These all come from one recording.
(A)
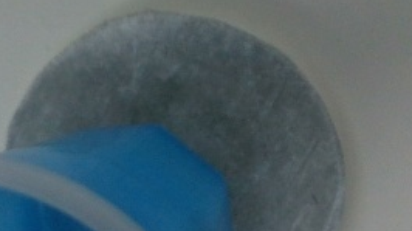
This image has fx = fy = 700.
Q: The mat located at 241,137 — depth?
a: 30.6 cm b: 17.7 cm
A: b
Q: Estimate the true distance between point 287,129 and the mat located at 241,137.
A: 1.2 cm
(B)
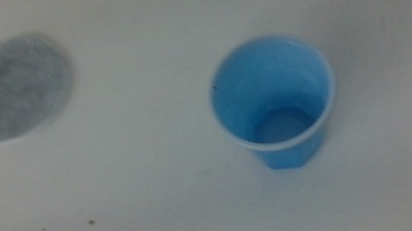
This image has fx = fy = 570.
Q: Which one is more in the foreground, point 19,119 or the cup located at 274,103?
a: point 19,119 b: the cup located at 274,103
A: b
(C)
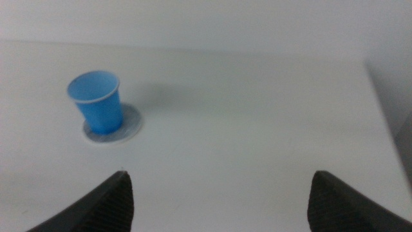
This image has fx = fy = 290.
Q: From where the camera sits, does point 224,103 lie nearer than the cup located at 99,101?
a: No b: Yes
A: a
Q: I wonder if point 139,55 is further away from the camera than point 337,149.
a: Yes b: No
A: a
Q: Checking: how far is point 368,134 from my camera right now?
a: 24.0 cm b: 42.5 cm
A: b
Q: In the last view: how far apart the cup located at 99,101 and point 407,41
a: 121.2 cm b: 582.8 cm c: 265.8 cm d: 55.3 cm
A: d
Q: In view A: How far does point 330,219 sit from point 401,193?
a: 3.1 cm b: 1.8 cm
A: b
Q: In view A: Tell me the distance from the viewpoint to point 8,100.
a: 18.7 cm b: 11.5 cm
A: a
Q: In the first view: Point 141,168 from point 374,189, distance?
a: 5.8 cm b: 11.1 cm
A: a
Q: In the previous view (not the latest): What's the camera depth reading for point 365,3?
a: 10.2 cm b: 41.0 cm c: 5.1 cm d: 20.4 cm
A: b
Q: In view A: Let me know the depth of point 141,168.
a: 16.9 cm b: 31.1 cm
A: a
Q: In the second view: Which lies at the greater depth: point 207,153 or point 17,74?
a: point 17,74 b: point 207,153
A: a
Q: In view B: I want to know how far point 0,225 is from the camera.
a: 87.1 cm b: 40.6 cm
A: b
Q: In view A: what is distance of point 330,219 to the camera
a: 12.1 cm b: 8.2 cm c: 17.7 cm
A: c
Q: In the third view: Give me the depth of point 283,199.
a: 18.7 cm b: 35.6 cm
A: b
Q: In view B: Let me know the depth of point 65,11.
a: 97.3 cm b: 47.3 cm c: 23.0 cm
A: b
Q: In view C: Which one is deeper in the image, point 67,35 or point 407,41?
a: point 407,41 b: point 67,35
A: b
